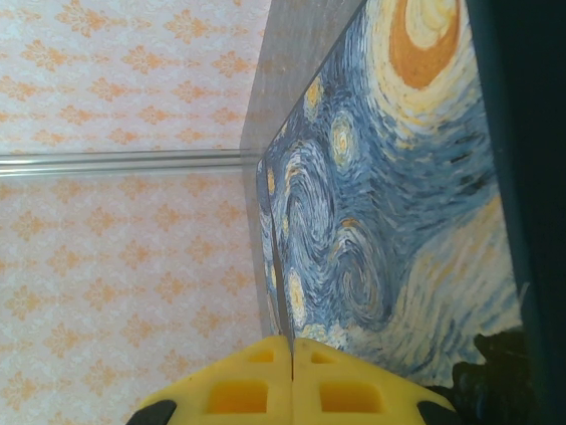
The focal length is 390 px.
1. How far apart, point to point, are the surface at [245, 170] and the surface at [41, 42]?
about 37.2cm
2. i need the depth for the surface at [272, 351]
about 8.3cm
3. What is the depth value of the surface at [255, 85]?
about 59.2cm
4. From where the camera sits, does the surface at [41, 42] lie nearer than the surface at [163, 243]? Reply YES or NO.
YES
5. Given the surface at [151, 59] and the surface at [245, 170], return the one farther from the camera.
the surface at [245, 170]
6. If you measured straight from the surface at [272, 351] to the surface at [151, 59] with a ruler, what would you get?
about 56.8cm
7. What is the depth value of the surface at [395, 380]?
about 7.0cm
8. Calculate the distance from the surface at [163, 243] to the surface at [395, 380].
about 75.8cm
